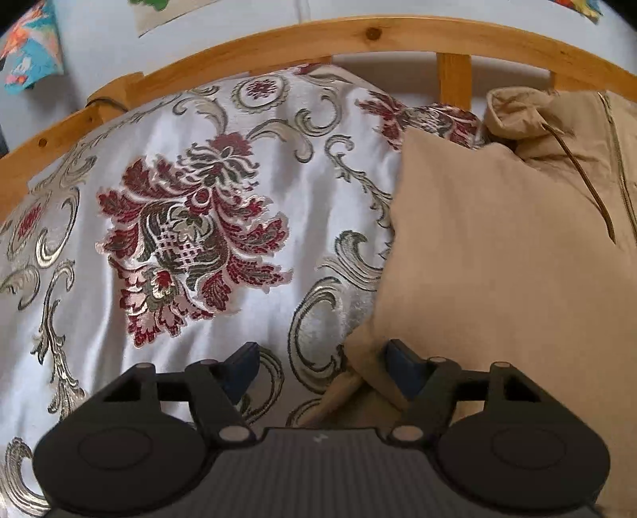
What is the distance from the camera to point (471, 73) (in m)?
0.310

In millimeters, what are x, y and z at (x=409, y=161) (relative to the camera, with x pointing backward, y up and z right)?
(-232, 97, 74)

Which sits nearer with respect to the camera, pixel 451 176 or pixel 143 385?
pixel 143 385

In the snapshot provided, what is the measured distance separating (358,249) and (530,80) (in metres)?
0.403

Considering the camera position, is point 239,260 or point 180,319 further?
point 239,260

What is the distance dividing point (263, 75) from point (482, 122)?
0.891 feet

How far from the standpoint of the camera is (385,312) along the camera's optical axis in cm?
17.0

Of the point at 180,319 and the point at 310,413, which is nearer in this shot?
the point at 310,413

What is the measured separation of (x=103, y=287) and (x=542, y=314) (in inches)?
11.34

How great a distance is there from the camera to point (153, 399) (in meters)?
0.070

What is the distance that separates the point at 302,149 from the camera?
0.279 m

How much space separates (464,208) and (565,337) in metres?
0.117

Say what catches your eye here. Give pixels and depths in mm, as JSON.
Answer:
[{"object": "wooden bed rail", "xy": [358, 36], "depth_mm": 293}, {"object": "flowery bedspread", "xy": [167, 222], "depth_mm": 205}, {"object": "tan hoodie", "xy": [497, 255], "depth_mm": 174}]

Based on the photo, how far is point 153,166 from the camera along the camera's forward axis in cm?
21.9

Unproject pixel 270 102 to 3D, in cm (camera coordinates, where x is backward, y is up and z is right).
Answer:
(-28.1, 18.7, -5.6)

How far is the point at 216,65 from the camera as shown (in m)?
0.334

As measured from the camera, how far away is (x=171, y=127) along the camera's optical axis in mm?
243

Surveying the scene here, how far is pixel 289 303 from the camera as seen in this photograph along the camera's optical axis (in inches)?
7.98
